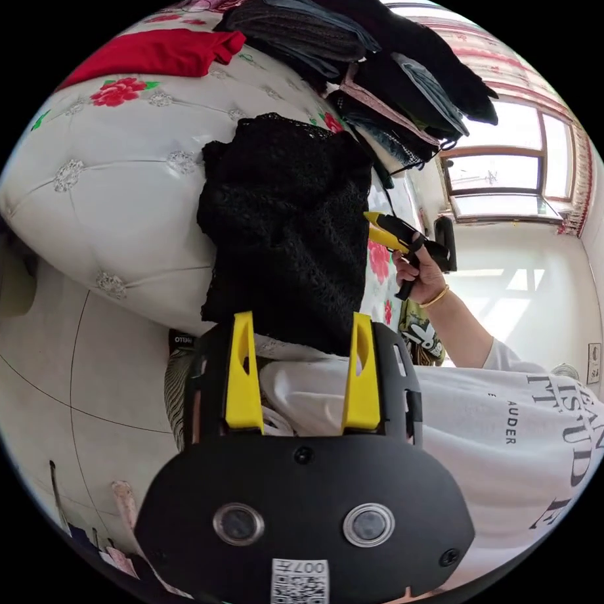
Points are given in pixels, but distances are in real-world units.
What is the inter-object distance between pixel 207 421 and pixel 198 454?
16 mm

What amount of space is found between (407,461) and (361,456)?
0.016 metres

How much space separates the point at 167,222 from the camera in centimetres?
13.8

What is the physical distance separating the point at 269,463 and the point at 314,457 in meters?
0.014

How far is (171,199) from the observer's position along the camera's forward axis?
13.8cm

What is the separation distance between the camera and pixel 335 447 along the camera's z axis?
1.78 inches

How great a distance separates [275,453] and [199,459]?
2.5cm

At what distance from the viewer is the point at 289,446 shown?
0.046 meters

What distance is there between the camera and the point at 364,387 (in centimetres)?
7.0

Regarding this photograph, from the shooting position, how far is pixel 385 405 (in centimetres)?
6.3

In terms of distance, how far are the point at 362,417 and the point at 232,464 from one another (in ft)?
0.159

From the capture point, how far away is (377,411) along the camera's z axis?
6.1cm

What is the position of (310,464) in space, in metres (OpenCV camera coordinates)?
(0.002, 0.047, 0.041)

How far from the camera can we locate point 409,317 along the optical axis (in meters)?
0.672

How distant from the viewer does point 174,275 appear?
152 mm

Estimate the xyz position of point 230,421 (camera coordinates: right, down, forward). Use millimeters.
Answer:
(-27, 44, 58)

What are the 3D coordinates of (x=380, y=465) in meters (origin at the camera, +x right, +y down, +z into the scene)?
(0.023, 0.049, 0.039)

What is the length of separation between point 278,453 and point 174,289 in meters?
0.171
